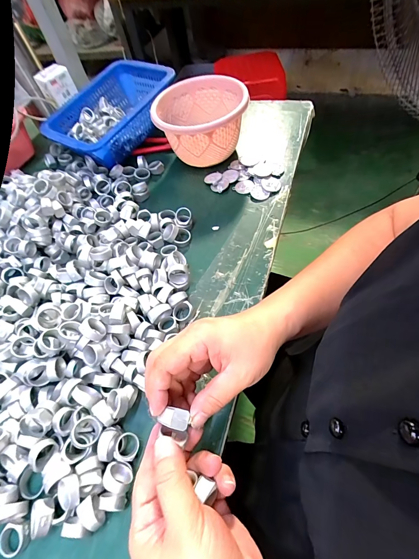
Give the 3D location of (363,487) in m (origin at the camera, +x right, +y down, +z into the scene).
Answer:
(0.080, 0.107, 0.148)

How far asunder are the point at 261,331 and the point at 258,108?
1.626 feet

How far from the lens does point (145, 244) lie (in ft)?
1.317

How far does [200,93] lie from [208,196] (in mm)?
182

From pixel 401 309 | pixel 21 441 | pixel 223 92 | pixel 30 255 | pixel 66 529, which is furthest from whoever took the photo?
pixel 223 92

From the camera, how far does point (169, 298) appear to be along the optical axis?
0.339 m

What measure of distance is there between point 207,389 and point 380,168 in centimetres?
164.2

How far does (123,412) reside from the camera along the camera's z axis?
0.904ft

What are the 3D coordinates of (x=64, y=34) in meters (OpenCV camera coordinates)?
(-0.243, -0.410, 0.479)

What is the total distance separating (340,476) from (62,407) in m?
0.254

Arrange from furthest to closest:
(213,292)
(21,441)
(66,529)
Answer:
(213,292)
(21,441)
(66,529)

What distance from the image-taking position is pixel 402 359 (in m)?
0.154

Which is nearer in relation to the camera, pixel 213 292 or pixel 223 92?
pixel 213 292

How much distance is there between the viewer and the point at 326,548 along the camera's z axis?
0.512ft

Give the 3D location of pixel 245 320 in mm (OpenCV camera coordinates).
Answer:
(30, 34, 237)

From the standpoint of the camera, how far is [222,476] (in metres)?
0.201

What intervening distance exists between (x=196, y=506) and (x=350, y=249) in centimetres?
26.3

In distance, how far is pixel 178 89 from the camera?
46.3cm

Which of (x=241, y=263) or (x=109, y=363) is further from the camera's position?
(x=241, y=263)

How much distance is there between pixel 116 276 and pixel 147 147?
0.298 m

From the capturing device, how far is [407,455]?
0.424ft

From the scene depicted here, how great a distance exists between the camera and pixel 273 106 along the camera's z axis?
22.01 inches

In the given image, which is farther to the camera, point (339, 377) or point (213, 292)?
point (213, 292)
